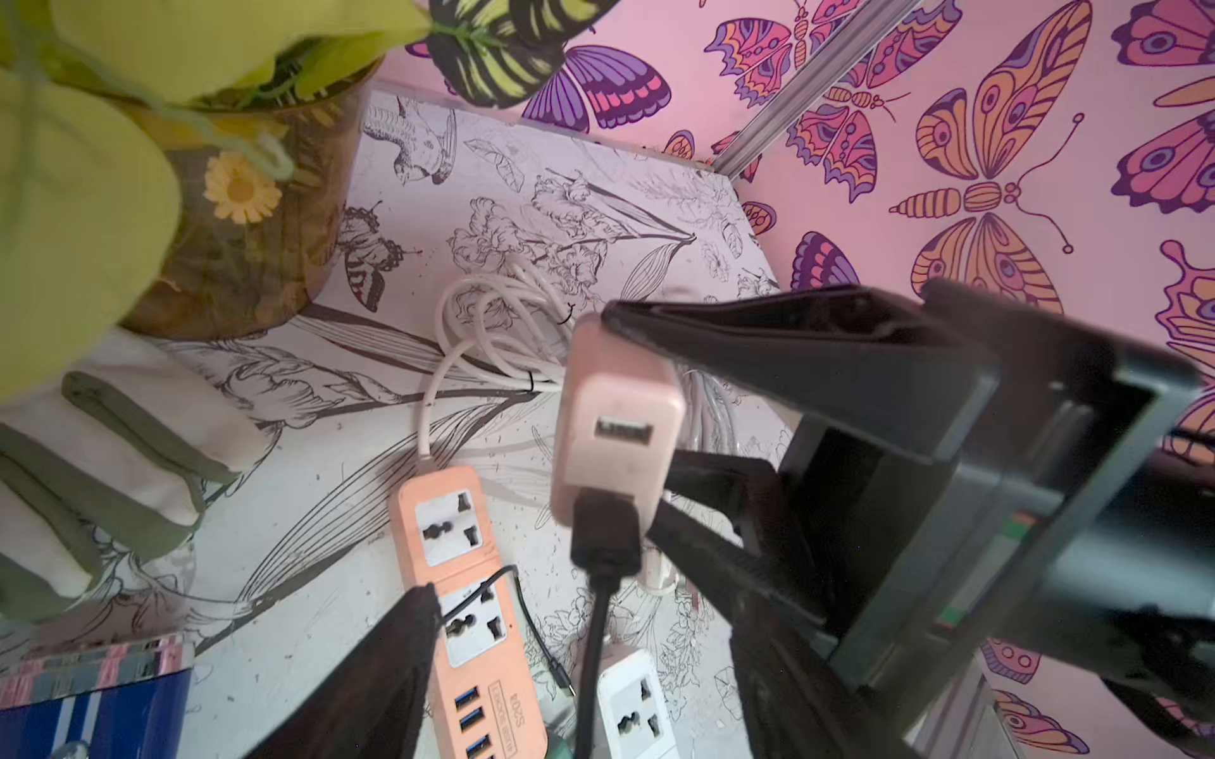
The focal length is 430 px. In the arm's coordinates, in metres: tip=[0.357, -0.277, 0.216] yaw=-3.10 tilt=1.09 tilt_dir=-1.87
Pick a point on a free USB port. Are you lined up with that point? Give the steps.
Free USB port: pixel (614, 428)
Spot straight below the gripper: (588, 612)
Offset right in the image ≈ -0.006 m, after correcting for the viewing angle (in raw pixels, the point is right of the landing spot)
Offset up in the image ≈ 0.032 m
Image right, in the arm's axes = (cos(yaw), sin(yaw)) = (cos(-3.10), sin(-3.10)) = (-0.999, -0.042)
Image up, in the arm's axes = (-sin(yaw), cos(yaw)) = (0.042, -0.999)
Move = offset right × image right + offset up × image up = -0.006 × (-0.999, -0.042) + 0.032 × (0.042, -0.999) = (0.007, -0.032) m
Goal = tip + move = (0.357, -0.277) + (0.007, -0.032) = (0.364, -0.309) m
Distance to move = √(0.007² + (-0.032)²) = 0.033 m
Lined up (within 0.02 m)? 0.033 ≥ 0.02, so no
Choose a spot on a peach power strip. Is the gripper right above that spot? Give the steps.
Peach power strip: pixel (483, 691)
Spot straight below the gripper: (588, 612)
Offset right in the image ≈ 0.041 m, after correcting for the viewing angle (in raw pixels, the point is left of the landing spot)
Offset up in the image ≈ -0.030 m
Image right, in the arm's axes = (cos(yaw), sin(yaw)) = (cos(-3.10), sin(-3.10)) = (-0.999, -0.042)
Image up, in the arm's axes = (-sin(yaw), cos(yaw)) = (0.042, -0.999)
Move = offset right × image right + offset up × image up = 0.041 × (-0.999, -0.042) + (-0.030) × (0.042, -0.999) = (-0.042, 0.028) m
Goal = tip + move = (0.357, -0.277) + (-0.042, 0.028) = (0.315, -0.249) m
Distance to move = √((-0.042)² + 0.028²) = 0.050 m
Lined up (within 0.02 m)? 0.050 ≥ 0.02, so no
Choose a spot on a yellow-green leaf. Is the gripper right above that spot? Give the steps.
Yellow-green leaf: pixel (90, 196)
Spot straight below the gripper: (588, 612)
Offset right in the image ≈ -0.114 m
Offset up in the image ≈ 0.072 m
Image right, in the arm's axes = (cos(yaw), sin(yaw)) = (cos(-3.10), sin(-3.10)) = (-0.999, -0.042)
Image up, in the arm's axes = (-sin(yaw), cos(yaw)) = (0.042, -0.999)
Move = offset right × image right + offset up × image up = -0.114 × (-0.999, -0.042) + 0.072 × (0.042, -0.999) = (0.117, -0.067) m
Goal = tip + move = (0.357, -0.277) + (0.117, -0.067) = (0.474, -0.344) m
Distance to move = √(0.117² + (-0.067)²) = 0.135 m
Lined up (within 0.02 m)? 0.135 ≥ 0.02, so no
